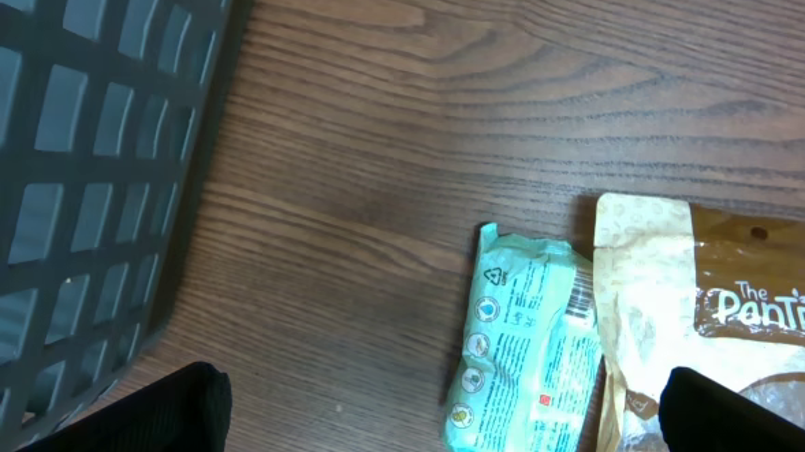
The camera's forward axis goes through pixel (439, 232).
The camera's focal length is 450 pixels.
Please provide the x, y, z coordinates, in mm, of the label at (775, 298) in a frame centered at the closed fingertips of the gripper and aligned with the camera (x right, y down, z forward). (151, -4, 101)
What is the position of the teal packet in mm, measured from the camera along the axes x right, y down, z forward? (43, 79, 226)
